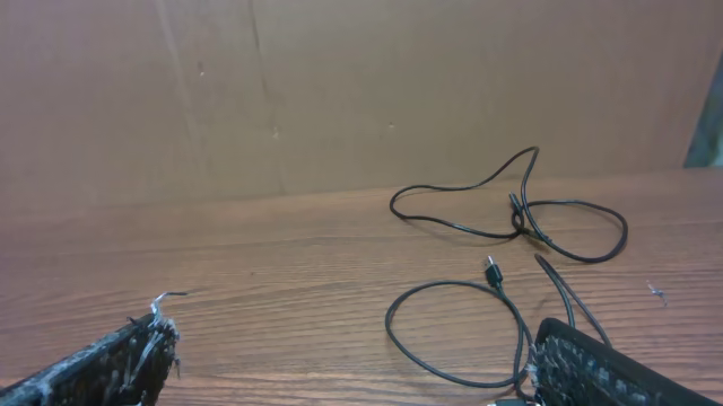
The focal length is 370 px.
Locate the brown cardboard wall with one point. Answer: (339,90)
